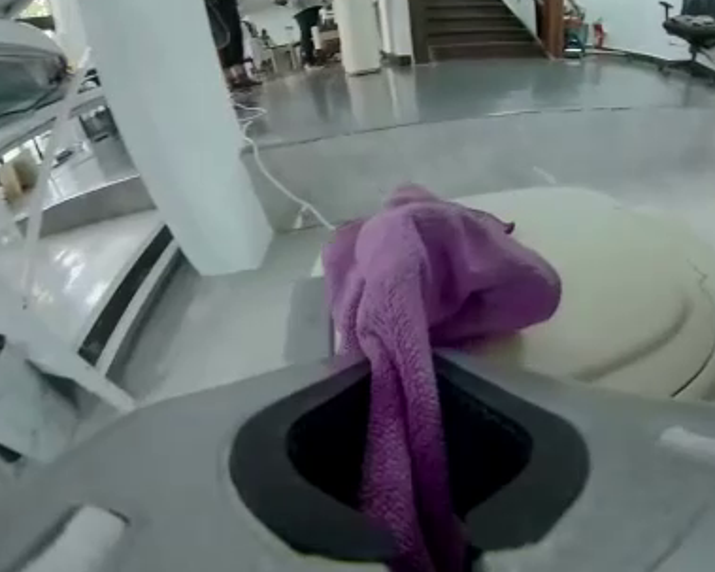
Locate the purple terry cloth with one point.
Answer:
(421, 280)

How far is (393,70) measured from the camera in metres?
1.644

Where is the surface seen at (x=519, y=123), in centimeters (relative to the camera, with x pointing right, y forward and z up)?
(49.5, 68.3, 48.3)

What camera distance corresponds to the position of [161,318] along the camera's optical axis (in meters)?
0.771

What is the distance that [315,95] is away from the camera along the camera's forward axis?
130.1 centimetres

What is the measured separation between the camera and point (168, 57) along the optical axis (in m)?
0.463

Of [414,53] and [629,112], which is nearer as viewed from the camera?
[629,112]

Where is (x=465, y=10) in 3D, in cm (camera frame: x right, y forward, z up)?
(102.6, 189.0, 278.3)

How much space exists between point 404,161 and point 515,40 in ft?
8.252

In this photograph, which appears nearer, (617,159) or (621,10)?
(617,159)

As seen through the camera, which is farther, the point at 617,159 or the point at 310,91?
the point at 310,91

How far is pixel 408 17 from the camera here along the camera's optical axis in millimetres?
1583

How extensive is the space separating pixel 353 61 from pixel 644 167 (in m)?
2.001

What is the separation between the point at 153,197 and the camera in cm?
66.9

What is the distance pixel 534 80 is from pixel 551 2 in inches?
63.87

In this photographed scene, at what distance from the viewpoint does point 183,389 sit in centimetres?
60.5

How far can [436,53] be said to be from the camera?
1.877 metres

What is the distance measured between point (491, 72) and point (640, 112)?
3.084 ft
